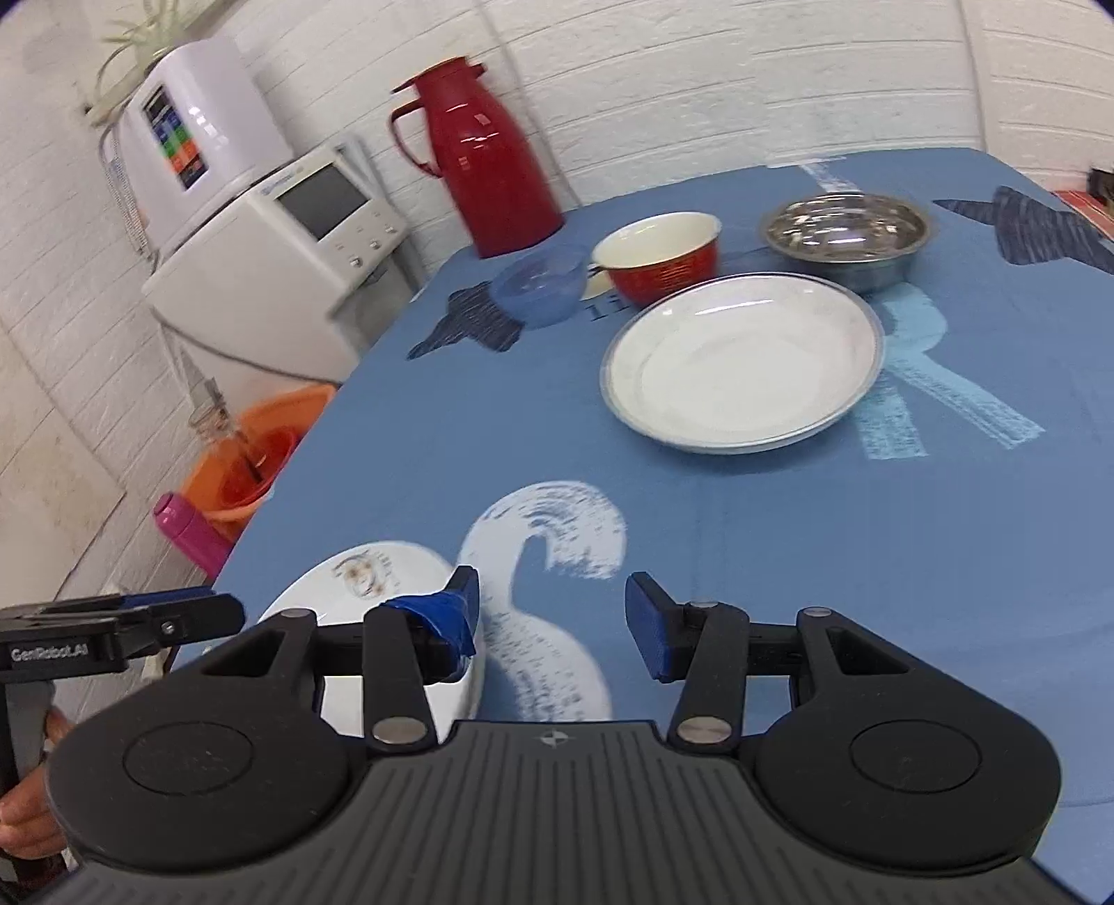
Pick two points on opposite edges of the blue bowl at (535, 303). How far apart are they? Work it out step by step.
True size ≈ 8.7 cm
Edge pixels: (496, 304), (587, 273)
Apparent size = sqrt((587 - 496)^2 + (304 - 273)^2) = 96 px
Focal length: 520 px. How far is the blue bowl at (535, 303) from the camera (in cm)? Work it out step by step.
Depth = focal length * true size / apparent size = 520 * 8.7 / 96 = 47.1 cm
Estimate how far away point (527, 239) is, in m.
0.680
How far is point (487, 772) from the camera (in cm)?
4.7
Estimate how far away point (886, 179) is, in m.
0.467
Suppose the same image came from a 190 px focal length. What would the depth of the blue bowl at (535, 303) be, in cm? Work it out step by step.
Depth = focal length * true size / apparent size = 190 * 8.7 / 96 = 17.2 cm
